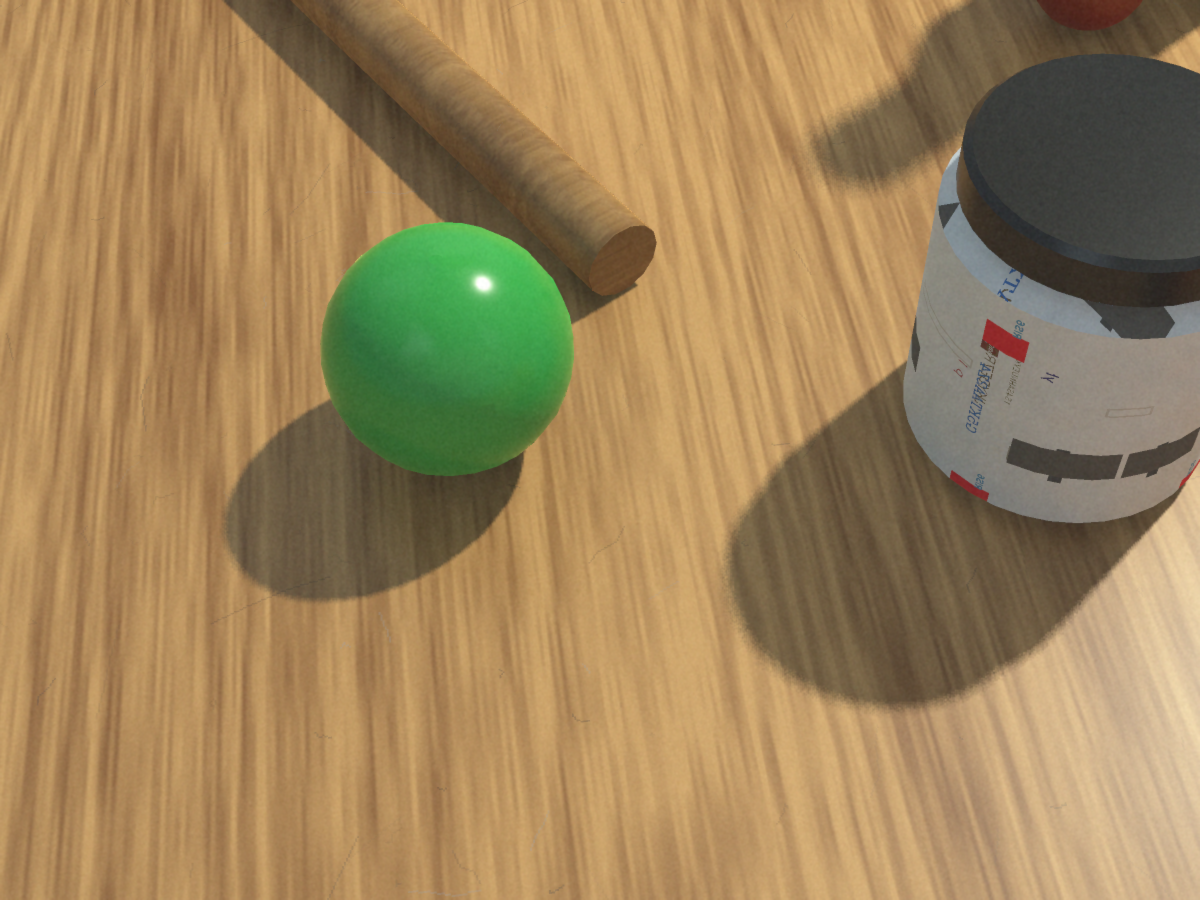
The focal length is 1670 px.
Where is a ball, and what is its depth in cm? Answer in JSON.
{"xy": [447, 349], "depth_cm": 40.9}
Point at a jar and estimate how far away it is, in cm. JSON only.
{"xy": [1066, 293], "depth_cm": 38.1}
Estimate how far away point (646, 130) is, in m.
0.546
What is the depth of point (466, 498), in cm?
45.3
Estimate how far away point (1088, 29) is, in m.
0.564
